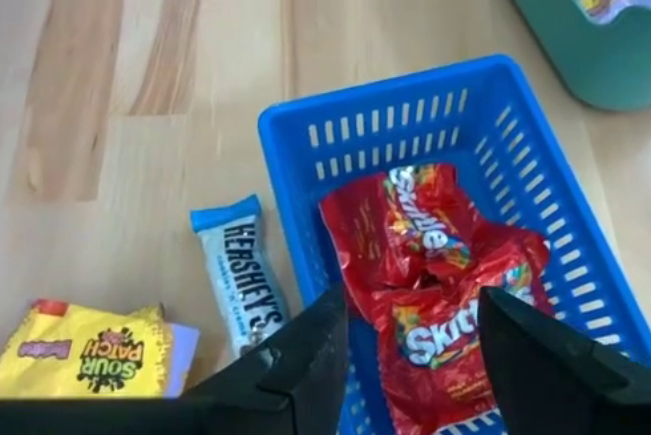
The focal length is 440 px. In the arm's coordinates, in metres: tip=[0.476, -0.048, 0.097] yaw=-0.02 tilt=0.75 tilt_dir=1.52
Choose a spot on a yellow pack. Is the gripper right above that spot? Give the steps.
Yellow pack: at (87, 353)
Spot straight below the gripper: (404, 345)
Gap right in the picture ≈ -0.121 m
Gap up in the picture ≈ -0.004 m
Picture right, in the arm's axes = (cos(yaw), sin(yaw)) = (cos(-0.02), sin(-0.02)) = (1.000, -0.020)
Picture up, in the arm's axes = (-sin(yaw), cos(yaw)) = (0.020, 1.000)
Move = gap right × picture right + gap up × picture up = -0.121 × (1.000, -0.020) + (-0.004) × (0.020, 1.000) = (-0.121, -0.002) m
Goal = tip + move = (0.476, -0.048) + (-0.121, -0.002) = (0.355, -0.050) m
Distance to move = √((-0.121)² + (-0.002)²) = 0.121 m
Lined up (within 0.02 m)? 0.121 ≥ 0.02, so no
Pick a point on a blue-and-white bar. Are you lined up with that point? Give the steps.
Blue-and-white bar: at (247, 272)
Spot straight below the gripper: (404, 345)
Gap right in the picture ≈ -0.068 m
Gap up in the picture ≈ 0.033 m
Picture right, in the arm's axes = (cos(yaw), sin(yaw)) = (cos(-0.02), sin(-0.02)) = (1.000, -0.020)
Picture up, in the arm's axes = (-sin(yaw), cos(yaw)) = (0.020, 1.000)
Move = gap right × picture right + gap up × picture up = -0.068 × (1.000, -0.020) + 0.033 × (0.020, 1.000) = (-0.067, 0.034) m
Goal = tip + move = (0.476, -0.048) + (-0.067, 0.034) = (0.409, -0.014) m
Distance to move = √((-0.067)² + 0.034²) = 0.075 m
Lined up (within 0.02 m)? 0.075 ≥ 0.02, so no
